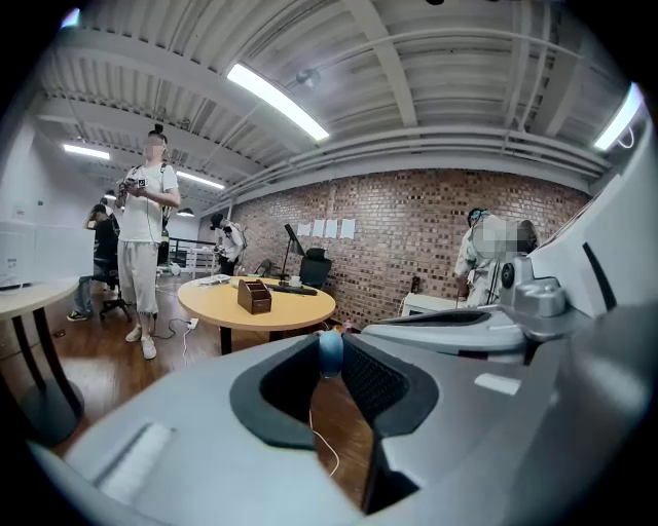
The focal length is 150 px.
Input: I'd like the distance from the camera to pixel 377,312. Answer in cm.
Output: about 201.4 cm
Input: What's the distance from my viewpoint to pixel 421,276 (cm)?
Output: about 175.5 cm
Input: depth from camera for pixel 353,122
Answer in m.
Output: about 1.826 m
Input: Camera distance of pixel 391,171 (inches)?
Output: about 80.2 in
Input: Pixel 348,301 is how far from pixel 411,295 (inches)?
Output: about 37.3 in
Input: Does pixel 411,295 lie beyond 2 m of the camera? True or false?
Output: false
